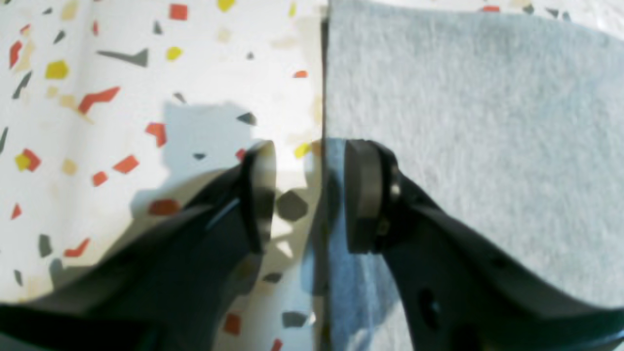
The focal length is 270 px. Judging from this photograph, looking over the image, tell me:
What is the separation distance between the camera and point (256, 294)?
0.115m

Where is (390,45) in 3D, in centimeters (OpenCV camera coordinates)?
(3.9, -7.2, 14.3)

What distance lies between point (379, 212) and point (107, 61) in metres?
0.150

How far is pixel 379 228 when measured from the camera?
0.088m

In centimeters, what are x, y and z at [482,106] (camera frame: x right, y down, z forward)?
(8.7, -3.8, 13.9)

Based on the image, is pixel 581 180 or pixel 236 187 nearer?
pixel 236 187

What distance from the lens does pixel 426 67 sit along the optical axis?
0.142 m

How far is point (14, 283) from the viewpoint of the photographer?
0.354 feet

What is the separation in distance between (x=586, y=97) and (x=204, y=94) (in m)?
0.204

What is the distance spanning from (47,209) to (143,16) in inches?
4.13

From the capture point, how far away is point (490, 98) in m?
0.140

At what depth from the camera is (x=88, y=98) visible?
0.413ft

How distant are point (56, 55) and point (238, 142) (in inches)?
3.98

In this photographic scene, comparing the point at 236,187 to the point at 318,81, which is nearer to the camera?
the point at 236,187

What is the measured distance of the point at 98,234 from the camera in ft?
0.372

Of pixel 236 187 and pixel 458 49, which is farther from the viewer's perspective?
pixel 458 49

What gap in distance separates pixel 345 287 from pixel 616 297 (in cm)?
13.1

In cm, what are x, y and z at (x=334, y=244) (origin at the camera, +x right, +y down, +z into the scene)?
(0.8, 3.0, 12.1)

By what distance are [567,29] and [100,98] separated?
10.05 inches

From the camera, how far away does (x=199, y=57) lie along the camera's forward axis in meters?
0.135

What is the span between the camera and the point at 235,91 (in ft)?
0.437
